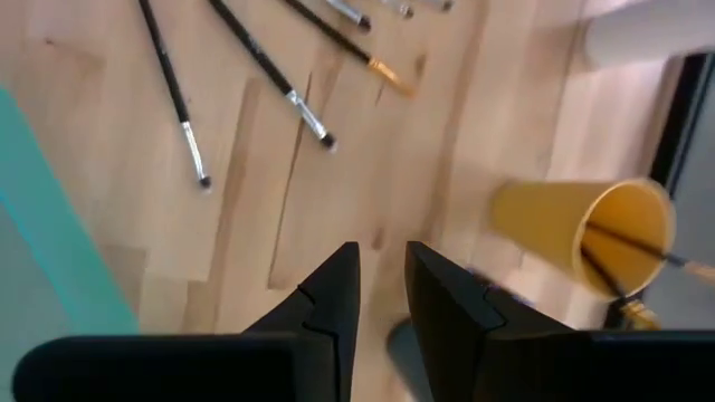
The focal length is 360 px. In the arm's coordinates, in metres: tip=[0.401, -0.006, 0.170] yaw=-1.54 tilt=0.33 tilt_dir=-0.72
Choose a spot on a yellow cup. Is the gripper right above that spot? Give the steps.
Yellow cup: pixel (542, 211)
Where the gripper would land: (316, 195)
Gap right in the image ≈ 0.153 m
Gap up in the image ≈ -0.009 m
Image right, in the arm's axes = (cos(yaw), sin(yaw)) = (cos(-1.54), sin(-1.54)) = (0.031, -1.000)
Image up, in the arm's axes = (-sin(yaw), cos(yaw)) = (1.000, 0.031)
Move = gap right × image right + gap up × image up = 0.153 × (0.031, -1.000) + (-0.009) × (1.000, 0.031) = (-0.004, -0.153) m
Target = tip + move = (0.401, -0.006) + (-0.004, -0.153) = (0.397, -0.159) m
Distance to move = √((-0.004)² + (-0.153)²) = 0.153 m
Lined up (within 0.02 m)? 0.153 ≥ 0.02, so no
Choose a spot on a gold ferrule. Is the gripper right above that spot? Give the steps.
Gold ferrule: pixel (375, 65)
Where the gripper would land: (316, 195)
Gap right in the image ≈ 0.046 m
Gap up in the image ≈ 0.100 m
Image right, in the arm's axes = (cos(yaw), sin(yaw)) = (cos(-1.54), sin(-1.54)) = (0.031, -1.000)
Image up, in the arm's axes = (-sin(yaw), cos(yaw)) = (1.000, 0.031)
Move = gap right × image right + gap up × image up = 0.046 × (0.031, -1.000) + 0.100 × (1.000, 0.031) = (0.101, -0.043) m
Target = tip + move = (0.401, -0.006) + (0.101, -0.043) = (0.502, -0.049) m
Distance to move = √(0.101² + (-0.043)²) = 0.110 m
Lined up (within 0.02 m)? 0.110 ≥ 0.02, so no
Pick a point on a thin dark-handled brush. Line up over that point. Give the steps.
Thin dark-handled brush: pixel (272, 68)
Where the gripper would land: (316, 195)
Gap right in the image ≈ -0.031 m
Gap up in the image ≈ 0.092 m
Image right, in the arm's axes = (cos(yaw), sin(yaw)) = (cos(-1.54), sin(-1.54)) = (0.031, -1.000)
Image up, in the arm's axes = (-sin(yaw), cos(yaw)) = (1.000, 0.031)
Move = gap right × image right + gap up × image up = -0.031 × (0.031, -1.000) + 0.092 × (1.000, 0.031) = (0.091, 0.034) m
Target = tip + move = (0.401, -0.006) + (0.091, 0.034) = (0.492, 0.028) m
Distance to move = √(0.091² + 0.034²) = 0.097 m
Lined up already (within 0.02 m)? 0.097 ≥ 0.02, so no
